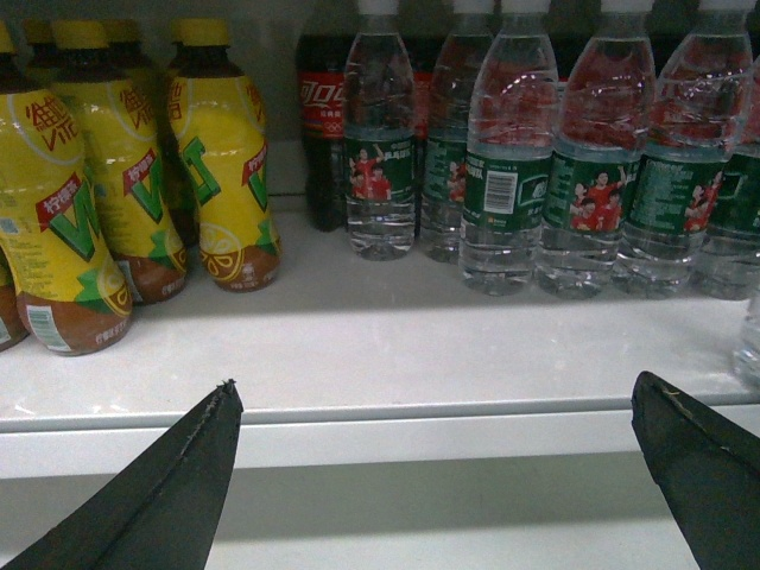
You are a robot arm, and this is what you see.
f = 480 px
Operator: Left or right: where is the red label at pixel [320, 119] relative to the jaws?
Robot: Left
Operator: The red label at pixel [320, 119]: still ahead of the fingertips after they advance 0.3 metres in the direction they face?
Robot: Yes
